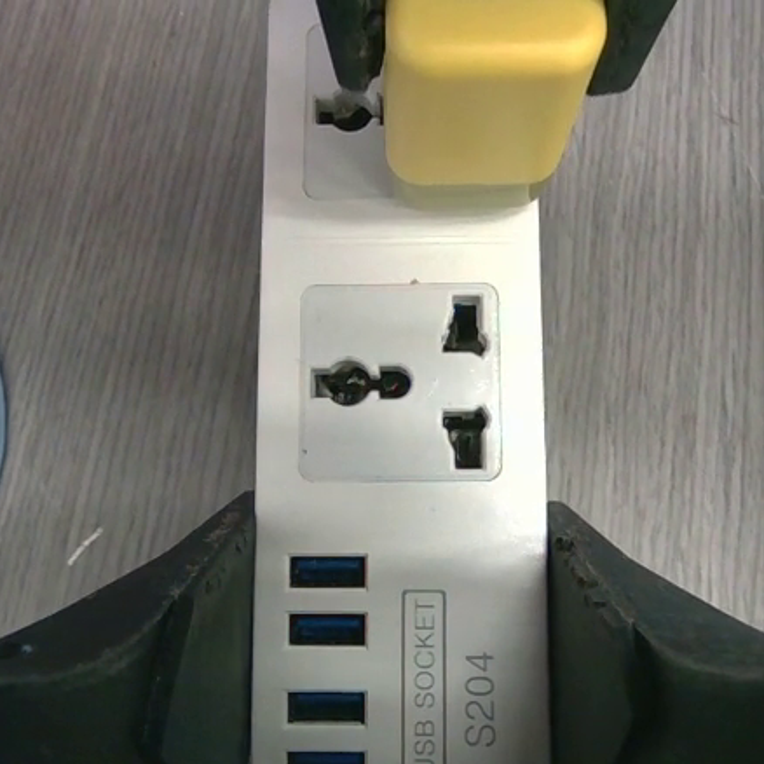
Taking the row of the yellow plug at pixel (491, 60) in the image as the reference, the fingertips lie below it.
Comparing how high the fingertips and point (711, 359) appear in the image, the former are lower.
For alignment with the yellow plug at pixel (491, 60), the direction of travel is right.
